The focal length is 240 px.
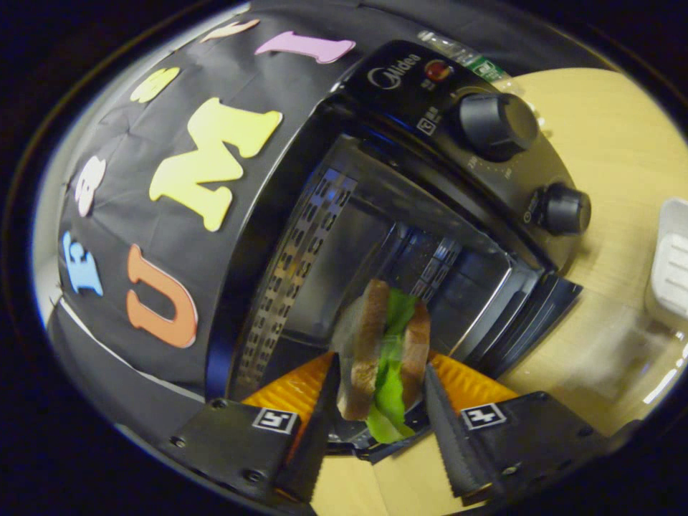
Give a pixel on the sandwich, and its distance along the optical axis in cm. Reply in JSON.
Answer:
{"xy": [384, 352], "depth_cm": 10.9}

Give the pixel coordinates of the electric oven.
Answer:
(411, 216)

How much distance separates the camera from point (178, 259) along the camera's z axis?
18.94 inches

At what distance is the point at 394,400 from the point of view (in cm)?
9.5

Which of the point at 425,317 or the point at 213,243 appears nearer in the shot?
the point at 425,317

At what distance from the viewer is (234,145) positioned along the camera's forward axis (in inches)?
16.43

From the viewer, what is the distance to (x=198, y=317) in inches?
19.61

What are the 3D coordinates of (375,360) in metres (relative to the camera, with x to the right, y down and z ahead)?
(0.014, 0.057, 0.102)

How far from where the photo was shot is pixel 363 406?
0.095m

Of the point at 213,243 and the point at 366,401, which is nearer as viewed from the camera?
the point at 366,401

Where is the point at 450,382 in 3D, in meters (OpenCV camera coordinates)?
(0.050, 0.070, 0.088)

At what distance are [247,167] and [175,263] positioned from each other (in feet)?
1.091

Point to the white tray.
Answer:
[685, 276]

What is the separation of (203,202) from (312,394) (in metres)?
0.524

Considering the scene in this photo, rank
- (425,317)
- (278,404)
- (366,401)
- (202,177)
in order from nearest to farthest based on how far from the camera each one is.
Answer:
(278,404) → (366,401) → (425,317) → (202,177)

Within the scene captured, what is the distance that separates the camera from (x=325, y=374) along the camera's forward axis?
0.107 meters

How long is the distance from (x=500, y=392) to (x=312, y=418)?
0.083 meters

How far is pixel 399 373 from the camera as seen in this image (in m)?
0.103

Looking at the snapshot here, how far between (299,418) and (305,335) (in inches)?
18.08

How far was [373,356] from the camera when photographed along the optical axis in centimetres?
10.3

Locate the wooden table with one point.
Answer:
(613, 129)
